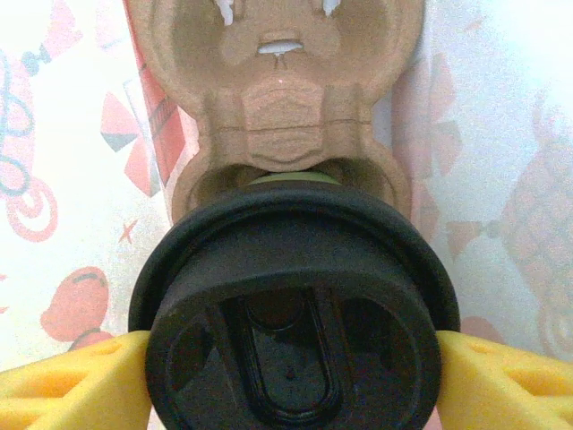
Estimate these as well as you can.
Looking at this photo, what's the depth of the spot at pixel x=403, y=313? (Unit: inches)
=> Its depth is about 3.0 in.
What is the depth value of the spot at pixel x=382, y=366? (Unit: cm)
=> I'd estimate 8.6 cm.
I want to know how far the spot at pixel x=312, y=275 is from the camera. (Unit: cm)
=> 7.2 cm.
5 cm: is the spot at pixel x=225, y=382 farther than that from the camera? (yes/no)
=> yes
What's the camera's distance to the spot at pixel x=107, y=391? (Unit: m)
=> Maybe 0.068 m.
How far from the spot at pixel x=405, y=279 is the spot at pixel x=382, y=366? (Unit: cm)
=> About 2.2 cm.
